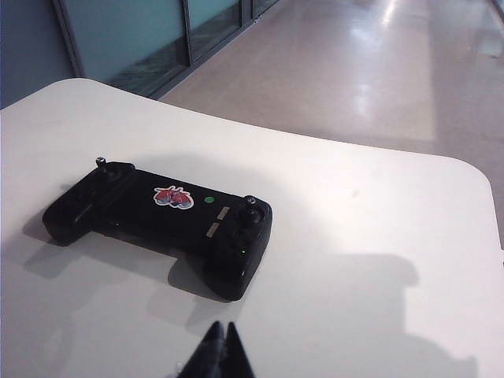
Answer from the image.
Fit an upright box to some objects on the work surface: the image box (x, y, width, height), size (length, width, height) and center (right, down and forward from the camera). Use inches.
black remote controller: [43, 158, 229, 142]; [8.4, 4.2, 1.6]; [-3.5, 1.4, 14.7] in

